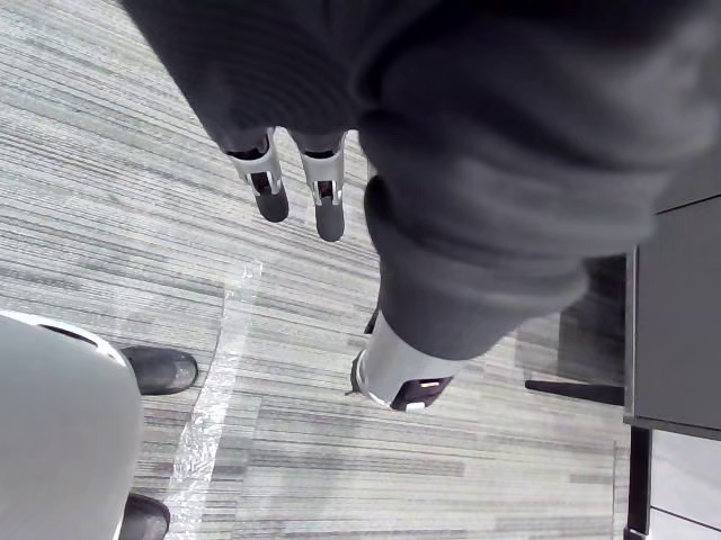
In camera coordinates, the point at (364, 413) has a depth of 0.64 meters.
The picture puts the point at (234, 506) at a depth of 0.54 meters.
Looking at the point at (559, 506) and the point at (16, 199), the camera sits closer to the point at (16, 199).
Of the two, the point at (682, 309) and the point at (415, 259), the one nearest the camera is the point at (415, 259).
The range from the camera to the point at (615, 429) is 0.93 meters.
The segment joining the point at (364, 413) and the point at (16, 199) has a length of 0.62 meters.
